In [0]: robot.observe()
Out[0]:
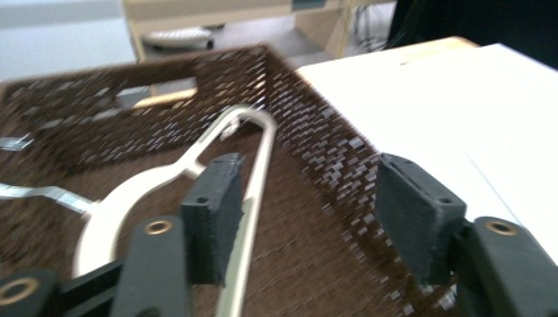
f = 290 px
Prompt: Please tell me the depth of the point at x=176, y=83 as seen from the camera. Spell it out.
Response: one thousand five hundred seventeen millimetres

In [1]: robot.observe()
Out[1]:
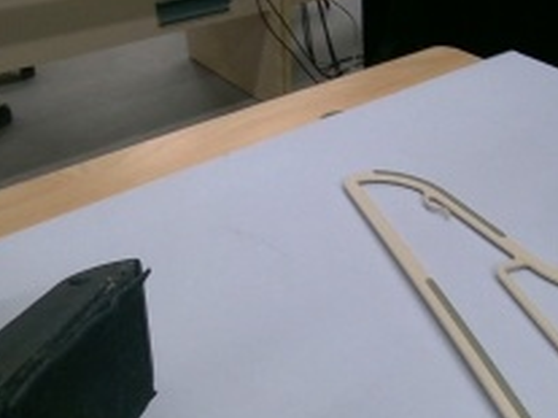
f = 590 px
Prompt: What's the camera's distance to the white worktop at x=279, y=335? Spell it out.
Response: three hundred thirty-two millimetres

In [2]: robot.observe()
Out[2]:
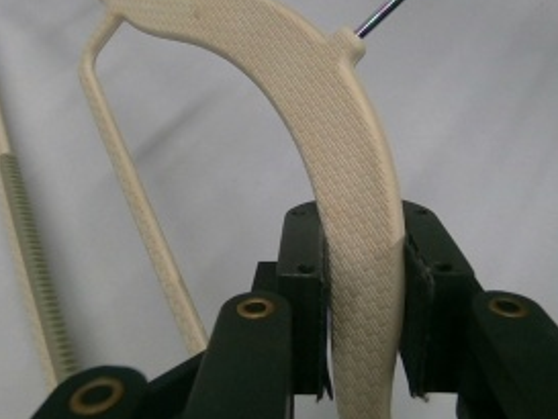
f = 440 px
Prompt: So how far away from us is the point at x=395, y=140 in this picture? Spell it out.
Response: one hundred ninety-five millimetres

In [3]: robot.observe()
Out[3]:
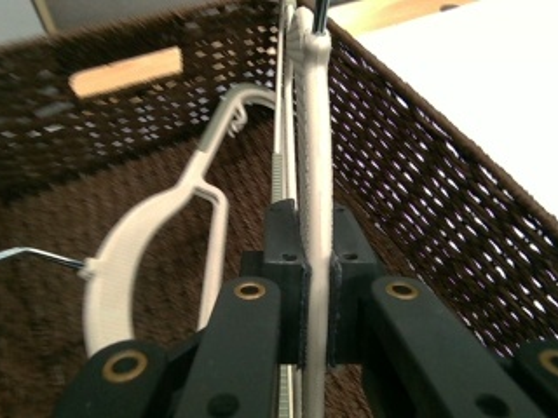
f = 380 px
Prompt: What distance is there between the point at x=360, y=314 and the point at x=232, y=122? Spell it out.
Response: two hundred forty-six millimetres

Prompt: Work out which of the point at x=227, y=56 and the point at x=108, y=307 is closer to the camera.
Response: the point at x=108, y=307

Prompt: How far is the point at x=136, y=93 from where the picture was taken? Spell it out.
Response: two hundred eighty millimetres

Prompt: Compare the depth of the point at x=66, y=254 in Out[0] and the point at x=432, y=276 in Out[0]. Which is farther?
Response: the point at x=66, y=254 in Out[0]

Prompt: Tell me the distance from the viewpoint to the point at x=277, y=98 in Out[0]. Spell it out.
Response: three hundred forty-two millimetres

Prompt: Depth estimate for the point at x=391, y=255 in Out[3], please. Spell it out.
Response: two hundred ninety-four millimetres

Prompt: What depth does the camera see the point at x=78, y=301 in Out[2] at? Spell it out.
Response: one hundred fifty-five millimetres

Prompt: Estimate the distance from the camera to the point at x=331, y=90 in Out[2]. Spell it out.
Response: eighty-two millimetres

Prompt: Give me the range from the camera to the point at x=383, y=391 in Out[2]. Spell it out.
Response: eighty-two millimetres

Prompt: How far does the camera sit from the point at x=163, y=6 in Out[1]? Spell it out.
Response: one thousand five hundred fifteen millimetres

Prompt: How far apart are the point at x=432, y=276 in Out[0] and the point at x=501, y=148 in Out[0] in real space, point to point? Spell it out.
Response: four hundred thirty-five millimetres

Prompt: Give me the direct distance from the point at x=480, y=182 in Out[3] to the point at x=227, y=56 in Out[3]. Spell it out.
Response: two hundred five millimetres

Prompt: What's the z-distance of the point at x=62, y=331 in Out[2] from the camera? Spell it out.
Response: one hundred forty-eight millimetres

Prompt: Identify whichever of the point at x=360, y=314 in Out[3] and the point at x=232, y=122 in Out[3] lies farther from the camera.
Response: the point at x=232, y=122 in Out[3]

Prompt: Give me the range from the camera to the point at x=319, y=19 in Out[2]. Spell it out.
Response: two hundred thirty-four millimetres

